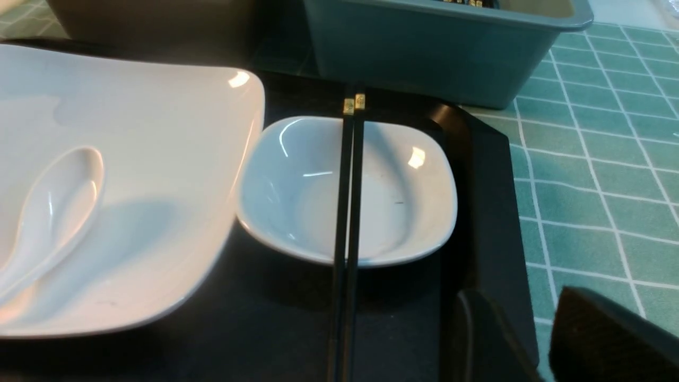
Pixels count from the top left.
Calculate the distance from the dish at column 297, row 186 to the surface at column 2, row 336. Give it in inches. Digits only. 6.6
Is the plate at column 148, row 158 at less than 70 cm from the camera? Yep
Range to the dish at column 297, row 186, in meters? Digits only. 0.308
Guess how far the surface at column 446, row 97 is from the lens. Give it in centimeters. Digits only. 41.0
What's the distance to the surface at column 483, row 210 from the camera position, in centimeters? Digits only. 27.6
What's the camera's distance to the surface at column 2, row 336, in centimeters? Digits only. 20.2
